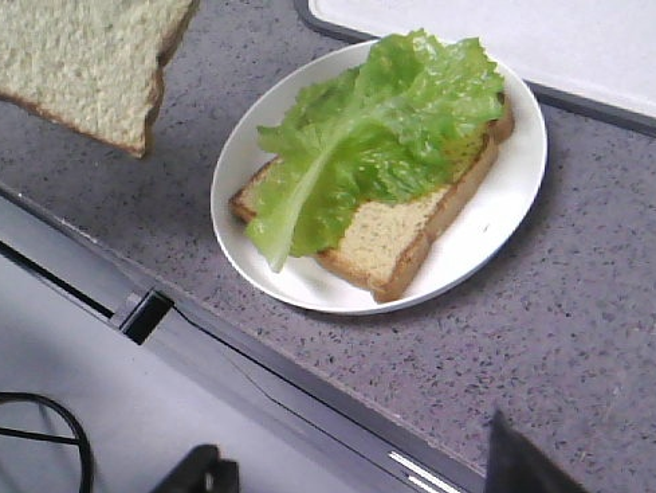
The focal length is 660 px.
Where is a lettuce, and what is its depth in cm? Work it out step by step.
Location: (373, 133)
Opposite edges: (256, 211), (491, 61)
Size in pixels = sqrt((491 - 256)**2 + (211 - 61)**2) = 279 px
Real size ~ 14.1 cm
Depth = focal length * real size / size in pixels = 660 * 14.1 / 279 = 33.4 cm
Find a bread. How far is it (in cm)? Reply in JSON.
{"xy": [75, 61], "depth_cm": 27.5}
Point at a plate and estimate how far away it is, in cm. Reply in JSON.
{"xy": [497, 211], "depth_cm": 33.6}
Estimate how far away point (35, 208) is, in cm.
44.7
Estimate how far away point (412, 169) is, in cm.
32.9
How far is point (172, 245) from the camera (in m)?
0.39
